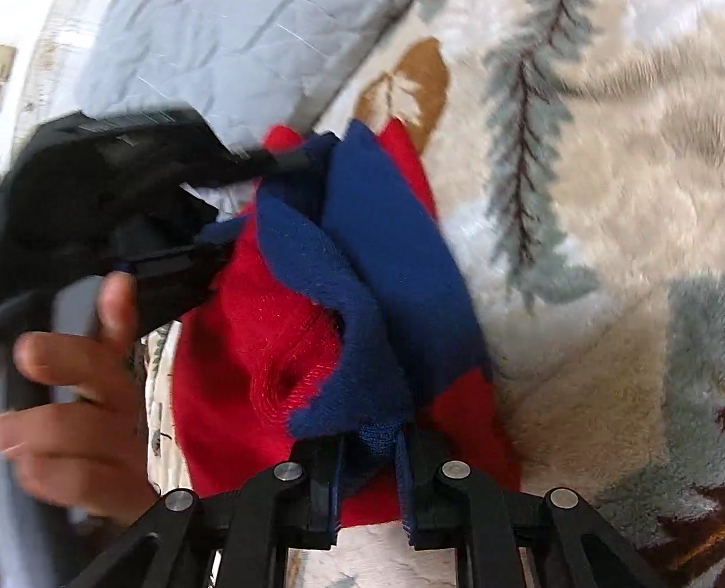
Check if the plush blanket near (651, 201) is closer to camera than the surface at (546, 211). yes
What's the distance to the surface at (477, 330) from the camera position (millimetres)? 120 millimetres
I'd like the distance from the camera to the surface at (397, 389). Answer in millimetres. 96 millimetres
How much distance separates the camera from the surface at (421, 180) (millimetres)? 176 millimetres
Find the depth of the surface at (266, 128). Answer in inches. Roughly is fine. 12 inches
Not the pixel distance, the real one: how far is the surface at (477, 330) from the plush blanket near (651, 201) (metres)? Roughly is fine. 0.08 metres
